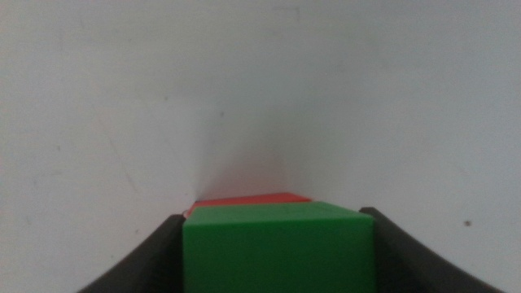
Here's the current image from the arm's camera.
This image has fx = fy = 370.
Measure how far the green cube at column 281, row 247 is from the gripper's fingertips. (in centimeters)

approximately 2.0 cm

